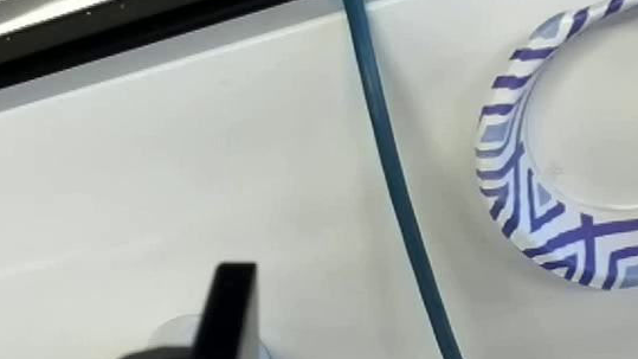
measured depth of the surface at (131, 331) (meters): 0.485
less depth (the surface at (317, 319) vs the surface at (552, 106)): surface at (552, 106)
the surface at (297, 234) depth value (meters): 0.444
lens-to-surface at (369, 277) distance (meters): 0.453
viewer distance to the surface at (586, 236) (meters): 0.410
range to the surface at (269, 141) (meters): 0.419
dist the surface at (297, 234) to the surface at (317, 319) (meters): 0.055
